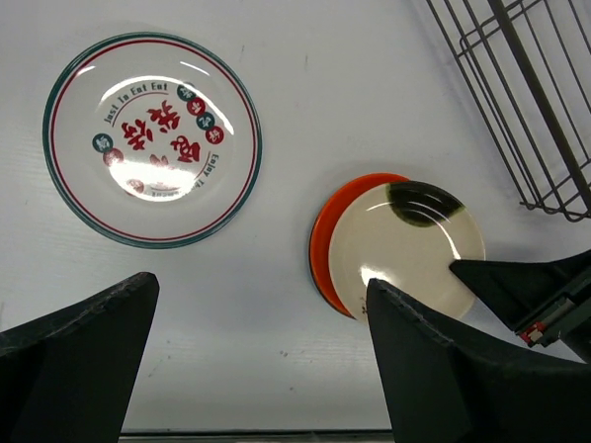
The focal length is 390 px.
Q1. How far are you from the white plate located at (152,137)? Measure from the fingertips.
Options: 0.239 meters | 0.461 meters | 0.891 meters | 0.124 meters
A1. 0.239 meters

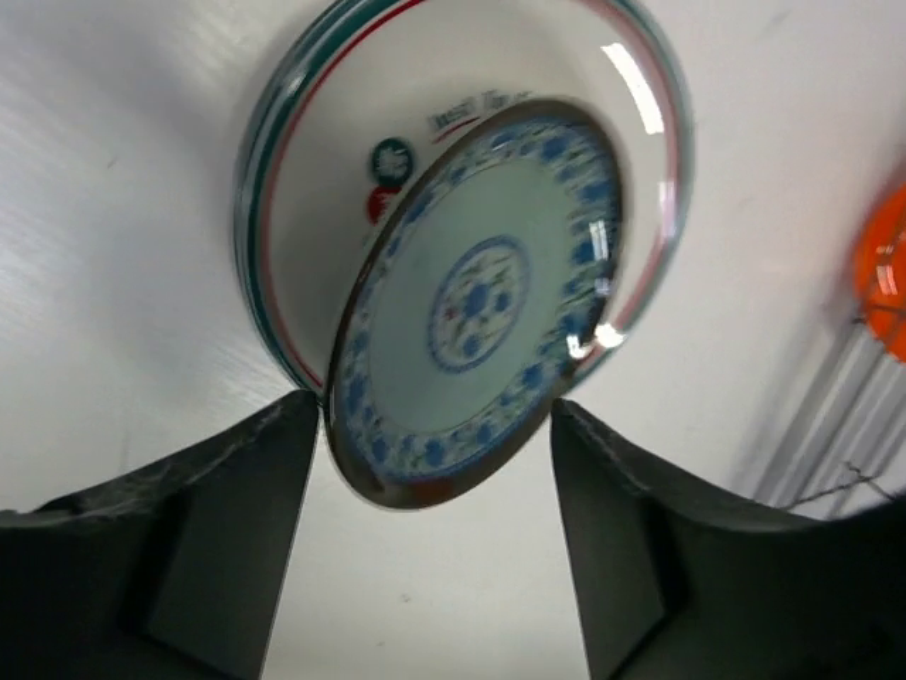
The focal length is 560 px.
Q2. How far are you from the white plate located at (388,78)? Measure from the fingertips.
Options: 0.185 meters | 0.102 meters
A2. 0.102 meters

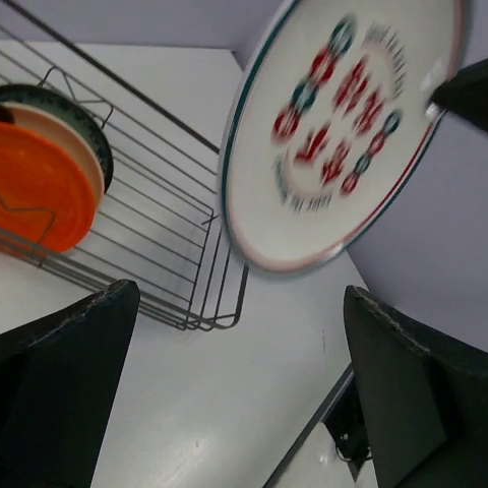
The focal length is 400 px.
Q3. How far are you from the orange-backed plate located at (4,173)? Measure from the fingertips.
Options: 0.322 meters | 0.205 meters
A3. 0.322 meters

